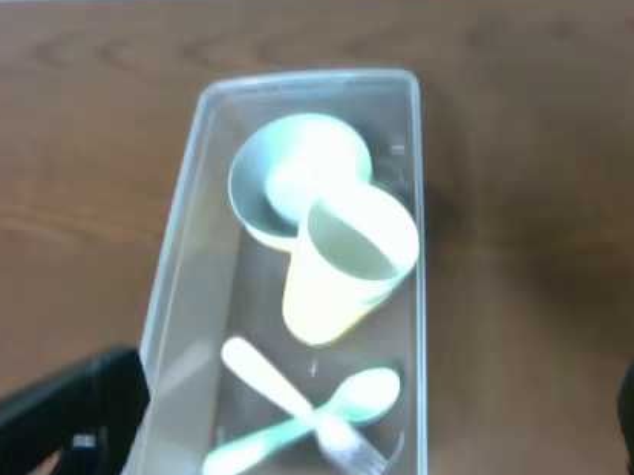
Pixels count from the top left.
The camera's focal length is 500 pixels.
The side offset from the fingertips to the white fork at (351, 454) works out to 1.9 cm left.
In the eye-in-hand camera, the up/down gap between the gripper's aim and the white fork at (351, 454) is 24.9 cm down.
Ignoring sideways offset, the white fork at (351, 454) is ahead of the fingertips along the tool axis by 18.9 cm.
